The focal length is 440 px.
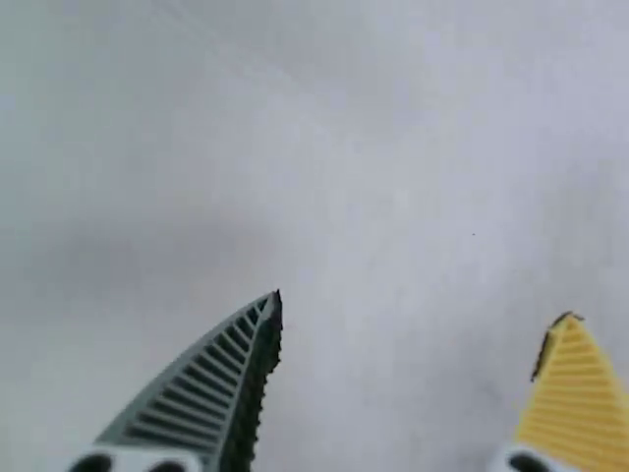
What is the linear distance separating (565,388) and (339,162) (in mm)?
138

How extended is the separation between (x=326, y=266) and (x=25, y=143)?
0.15 metres

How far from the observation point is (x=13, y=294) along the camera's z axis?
219mm

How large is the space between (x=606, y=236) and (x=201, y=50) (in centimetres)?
20.5

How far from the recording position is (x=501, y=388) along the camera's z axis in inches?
8.77

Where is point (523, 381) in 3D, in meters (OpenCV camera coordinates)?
(0.103, 0.071, 0.222)

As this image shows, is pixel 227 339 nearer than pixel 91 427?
Yes

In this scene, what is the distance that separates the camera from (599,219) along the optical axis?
0.21 meters

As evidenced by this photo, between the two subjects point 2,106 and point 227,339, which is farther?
point 2,106

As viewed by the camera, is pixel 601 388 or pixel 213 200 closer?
pixel 601 388

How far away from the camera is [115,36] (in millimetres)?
199

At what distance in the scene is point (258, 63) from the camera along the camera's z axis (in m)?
0.20

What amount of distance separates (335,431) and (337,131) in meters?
0.15

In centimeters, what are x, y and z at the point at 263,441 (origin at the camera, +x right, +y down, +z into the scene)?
(-2.7, 10.5, 23.0)

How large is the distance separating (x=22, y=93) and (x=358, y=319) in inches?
7.42

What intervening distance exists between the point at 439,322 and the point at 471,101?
0.342ft

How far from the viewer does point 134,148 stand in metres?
0.21

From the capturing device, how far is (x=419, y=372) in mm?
222

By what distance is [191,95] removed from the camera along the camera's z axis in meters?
0.20

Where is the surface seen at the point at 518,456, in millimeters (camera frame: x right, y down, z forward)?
(34, 37, 75)

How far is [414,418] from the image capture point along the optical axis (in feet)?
0.74
